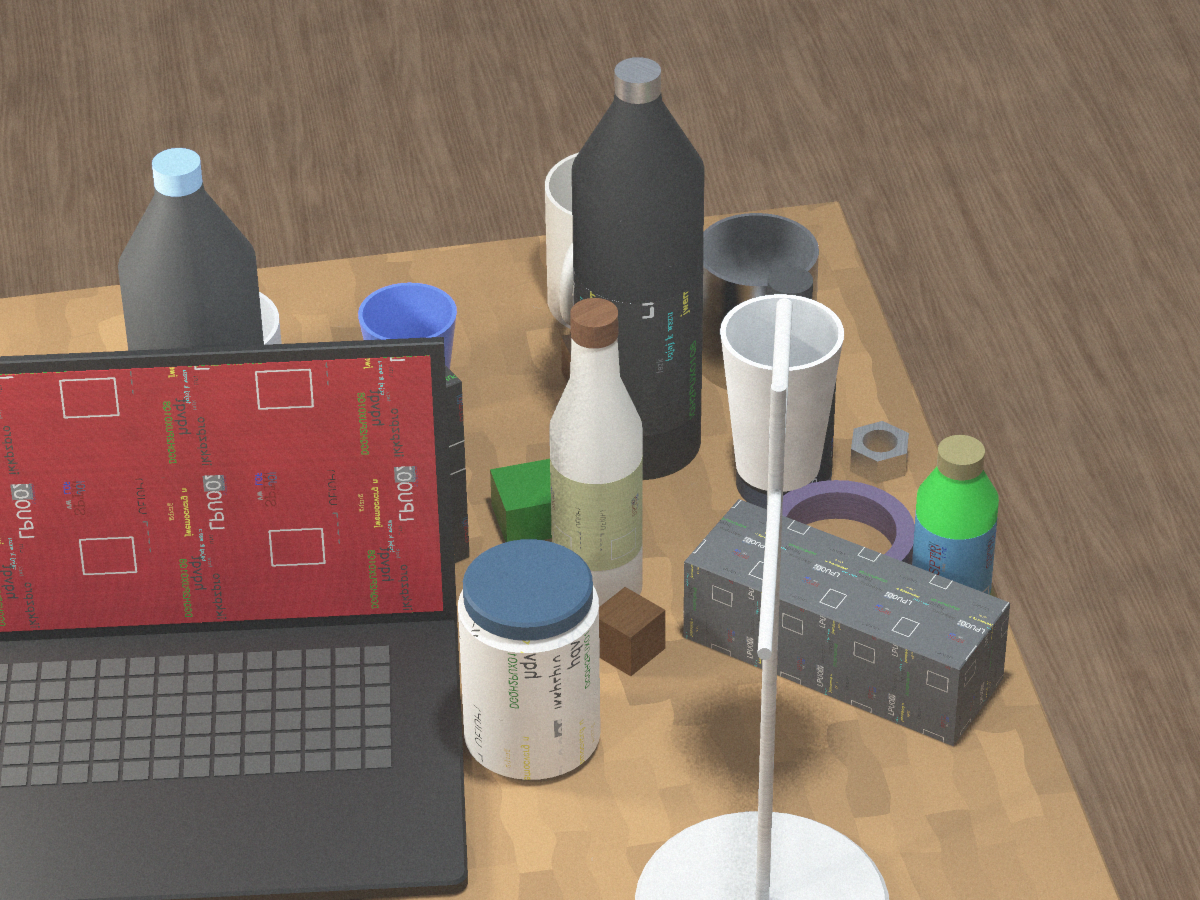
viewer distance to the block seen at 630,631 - 2.2 m
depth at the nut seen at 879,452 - 2.4 m
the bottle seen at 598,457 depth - 2.2 m
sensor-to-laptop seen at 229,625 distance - 2.2 m
